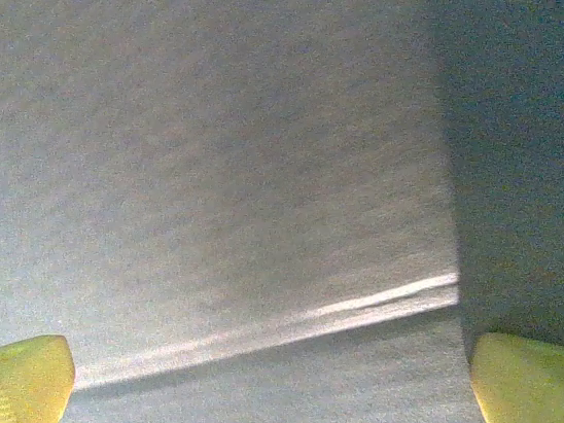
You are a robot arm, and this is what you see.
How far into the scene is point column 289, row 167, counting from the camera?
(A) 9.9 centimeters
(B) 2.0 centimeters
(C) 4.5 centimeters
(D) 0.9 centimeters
A
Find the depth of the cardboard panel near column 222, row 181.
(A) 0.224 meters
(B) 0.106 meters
B
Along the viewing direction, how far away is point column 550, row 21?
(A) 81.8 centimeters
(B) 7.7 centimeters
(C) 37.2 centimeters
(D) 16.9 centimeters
B
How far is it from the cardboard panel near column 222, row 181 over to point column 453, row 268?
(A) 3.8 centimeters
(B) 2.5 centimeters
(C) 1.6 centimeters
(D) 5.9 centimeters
D
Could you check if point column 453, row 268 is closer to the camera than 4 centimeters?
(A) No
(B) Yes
A
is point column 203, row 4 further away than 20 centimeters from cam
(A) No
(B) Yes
A
